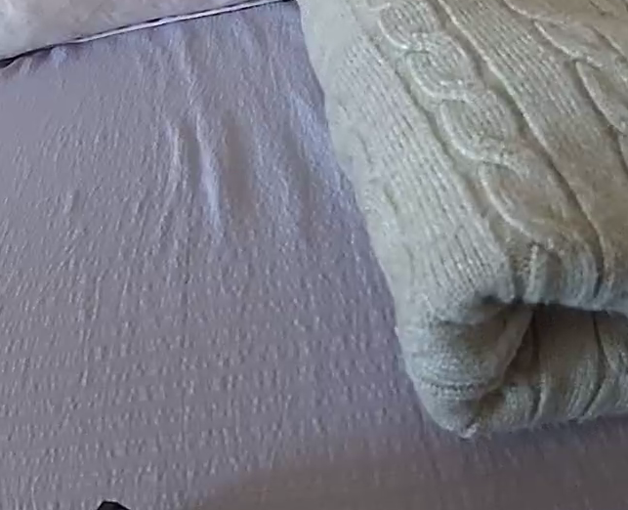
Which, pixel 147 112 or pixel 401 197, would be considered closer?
pixel 401 197

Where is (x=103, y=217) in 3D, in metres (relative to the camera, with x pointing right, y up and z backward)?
(-0.068, 0.014, -0.185)

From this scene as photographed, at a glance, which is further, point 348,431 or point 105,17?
point 105,17

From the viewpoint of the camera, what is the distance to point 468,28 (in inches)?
4.78

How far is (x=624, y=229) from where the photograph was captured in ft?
0.292

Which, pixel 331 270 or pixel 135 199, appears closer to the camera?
pixel 331 270

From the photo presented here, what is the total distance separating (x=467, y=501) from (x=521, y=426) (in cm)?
1.8

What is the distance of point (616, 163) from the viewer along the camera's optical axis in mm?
95

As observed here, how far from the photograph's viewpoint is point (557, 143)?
98 mm

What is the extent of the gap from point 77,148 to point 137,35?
0.341 ft

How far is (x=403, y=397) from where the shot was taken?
126 millimetres

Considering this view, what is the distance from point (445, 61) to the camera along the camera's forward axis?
117 millimetres

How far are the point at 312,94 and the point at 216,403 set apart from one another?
0.135m

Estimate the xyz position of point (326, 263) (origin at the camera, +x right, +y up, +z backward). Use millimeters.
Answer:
(3, -2, -159)

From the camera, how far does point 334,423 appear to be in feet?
0.406

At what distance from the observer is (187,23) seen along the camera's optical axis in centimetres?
29.1

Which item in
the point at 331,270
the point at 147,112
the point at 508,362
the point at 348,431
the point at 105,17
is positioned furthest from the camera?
the point at 105,17

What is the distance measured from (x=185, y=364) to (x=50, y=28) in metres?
0.242

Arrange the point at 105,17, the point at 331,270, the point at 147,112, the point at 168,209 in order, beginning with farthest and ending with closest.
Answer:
the point at 105,17 > the point at 147,112 > the point at 168,209 > the point at 331,270

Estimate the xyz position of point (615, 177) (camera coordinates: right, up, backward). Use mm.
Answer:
(51, 15, -94)

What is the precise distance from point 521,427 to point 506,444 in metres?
0.010

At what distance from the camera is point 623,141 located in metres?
0.098

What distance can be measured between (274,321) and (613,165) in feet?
0.282
